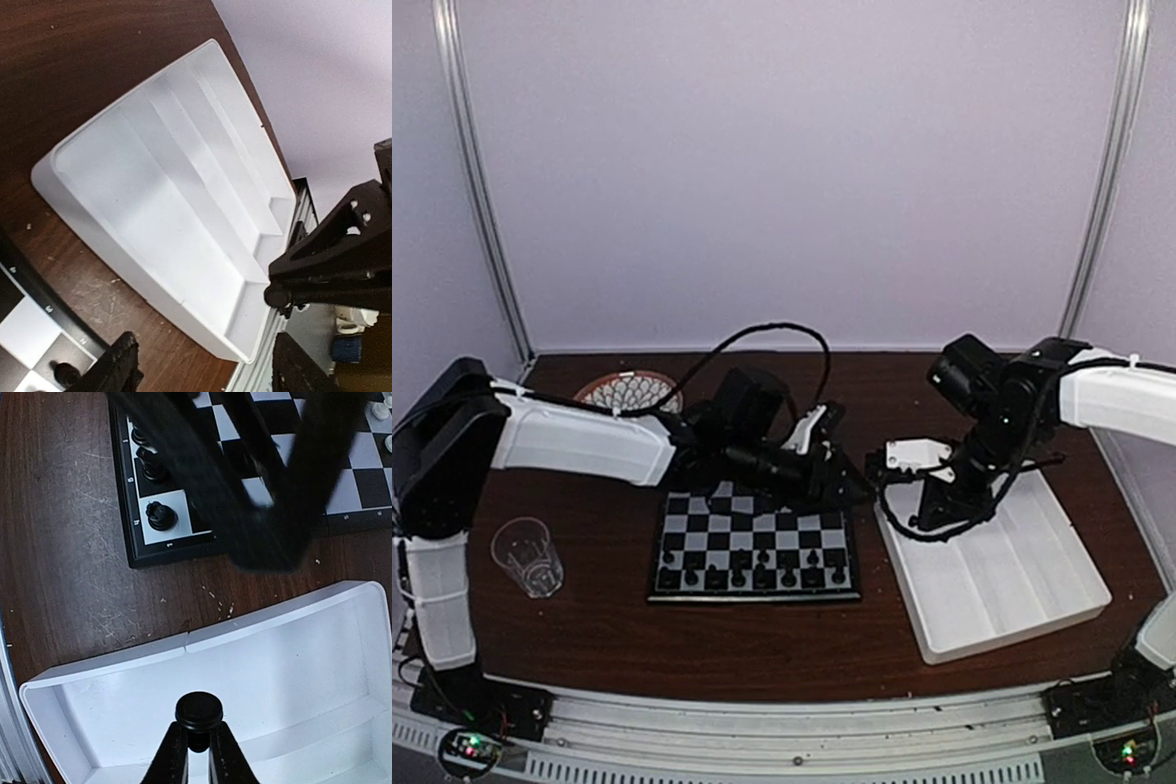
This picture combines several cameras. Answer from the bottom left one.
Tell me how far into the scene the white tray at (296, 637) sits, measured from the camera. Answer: 19.5 centimetres
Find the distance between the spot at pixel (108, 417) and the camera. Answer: 19.5 centimetres
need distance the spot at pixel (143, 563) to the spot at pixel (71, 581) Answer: 6.6 centimetres
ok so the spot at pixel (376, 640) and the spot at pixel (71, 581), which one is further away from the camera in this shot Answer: the spot at pixel (71, 581)
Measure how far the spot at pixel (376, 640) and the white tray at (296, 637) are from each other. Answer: 6.1 centimetres
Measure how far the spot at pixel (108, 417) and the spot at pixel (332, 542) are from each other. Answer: 20.9 centimetres
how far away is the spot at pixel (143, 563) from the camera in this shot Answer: 18.5 centimetres
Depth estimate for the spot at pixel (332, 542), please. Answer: 19.3 centimetres
